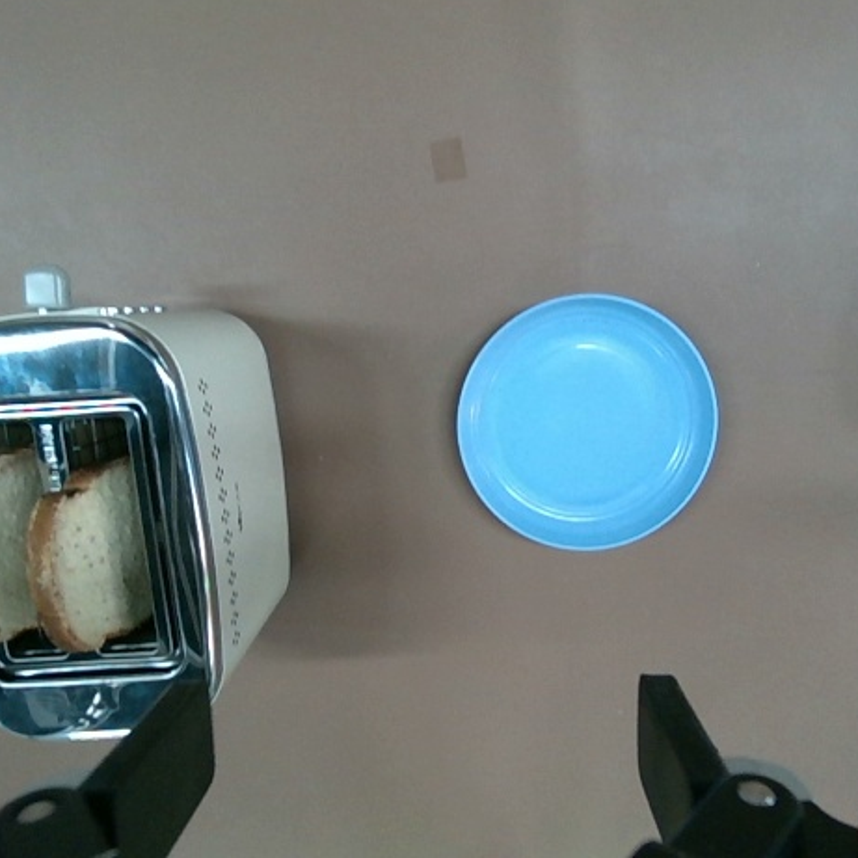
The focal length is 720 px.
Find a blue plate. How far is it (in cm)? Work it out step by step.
Pixel: (587, 415)
Edges: (458, 422), (717, 422)
Apparent span = 717 - 458 = 259 px
Real span: about 19.9 cm
Distance from the camera = focal length * real span / apparent span = 720 * 19.9 / 259 = 55.3 cm
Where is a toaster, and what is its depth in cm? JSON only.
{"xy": [153, 384], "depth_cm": 38.6}
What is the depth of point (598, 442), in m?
0.570
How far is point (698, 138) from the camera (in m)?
0.539
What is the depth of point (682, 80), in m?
0.532
